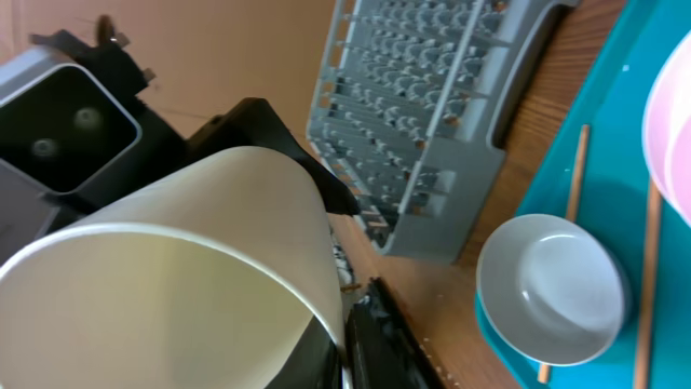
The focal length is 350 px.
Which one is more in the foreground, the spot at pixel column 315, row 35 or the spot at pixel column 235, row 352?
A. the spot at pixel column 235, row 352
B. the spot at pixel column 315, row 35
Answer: A
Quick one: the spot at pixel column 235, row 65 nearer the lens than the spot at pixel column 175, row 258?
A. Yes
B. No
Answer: B
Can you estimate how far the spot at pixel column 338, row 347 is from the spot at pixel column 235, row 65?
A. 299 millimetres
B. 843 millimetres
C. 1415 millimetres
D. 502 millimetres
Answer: B
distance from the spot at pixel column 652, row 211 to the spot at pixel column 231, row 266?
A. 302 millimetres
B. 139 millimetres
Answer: A
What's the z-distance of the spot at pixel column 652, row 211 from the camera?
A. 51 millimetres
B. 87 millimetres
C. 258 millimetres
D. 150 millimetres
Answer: C
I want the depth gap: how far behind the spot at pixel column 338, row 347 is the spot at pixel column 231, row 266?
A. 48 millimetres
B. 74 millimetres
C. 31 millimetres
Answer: A
